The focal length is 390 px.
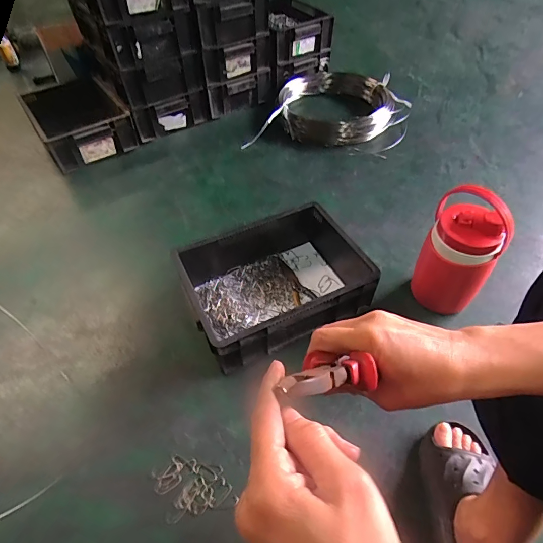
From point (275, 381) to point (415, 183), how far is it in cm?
101.0

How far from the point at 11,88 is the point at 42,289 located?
46.88 inches

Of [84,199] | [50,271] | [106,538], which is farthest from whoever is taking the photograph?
[84,199]

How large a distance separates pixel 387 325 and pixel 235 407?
0.46 meters

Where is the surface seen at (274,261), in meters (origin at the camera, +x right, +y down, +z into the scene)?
(0.006, -0.022, 0.876)

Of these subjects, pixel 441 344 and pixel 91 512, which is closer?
pixel 441 344

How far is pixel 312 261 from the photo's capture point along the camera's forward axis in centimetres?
89.0

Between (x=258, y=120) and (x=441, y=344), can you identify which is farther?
(x=258, y=120)

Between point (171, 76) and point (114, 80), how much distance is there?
0.16 metres

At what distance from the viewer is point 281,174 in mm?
1131

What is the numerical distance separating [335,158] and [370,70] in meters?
0.74

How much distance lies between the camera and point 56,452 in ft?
2.08

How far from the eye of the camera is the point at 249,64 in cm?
125.6

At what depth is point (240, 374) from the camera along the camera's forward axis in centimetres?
72.1

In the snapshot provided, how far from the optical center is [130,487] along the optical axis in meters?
0.59

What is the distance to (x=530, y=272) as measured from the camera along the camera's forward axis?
0.86 meters

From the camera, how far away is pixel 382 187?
3.574 feet

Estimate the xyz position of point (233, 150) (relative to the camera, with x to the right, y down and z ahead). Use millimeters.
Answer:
(-115, -373, 1189)

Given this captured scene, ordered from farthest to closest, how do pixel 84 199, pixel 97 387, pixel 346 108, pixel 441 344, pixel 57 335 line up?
pixel 346 108, pixel 84 199, pixel 57 335, pixel 97 387, pixel 441 344

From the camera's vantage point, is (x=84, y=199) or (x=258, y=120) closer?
(x=84, y=199)

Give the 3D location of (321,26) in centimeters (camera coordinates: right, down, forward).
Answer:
(16.7, -82.1, 129.8)

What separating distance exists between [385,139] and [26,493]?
3.904 feet

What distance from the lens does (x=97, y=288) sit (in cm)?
85.1
